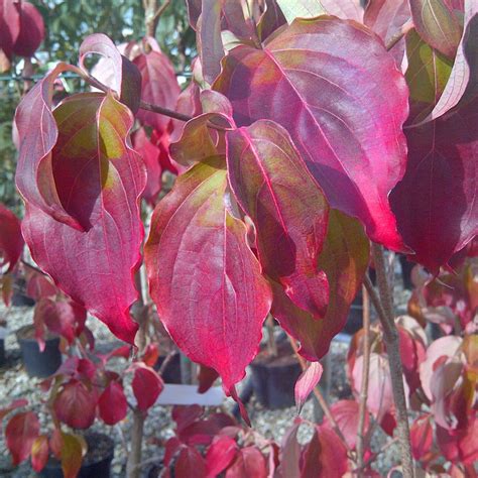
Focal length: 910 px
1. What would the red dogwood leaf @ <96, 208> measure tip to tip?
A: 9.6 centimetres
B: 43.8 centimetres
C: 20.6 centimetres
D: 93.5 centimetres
A
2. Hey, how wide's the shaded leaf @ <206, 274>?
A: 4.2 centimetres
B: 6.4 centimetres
A
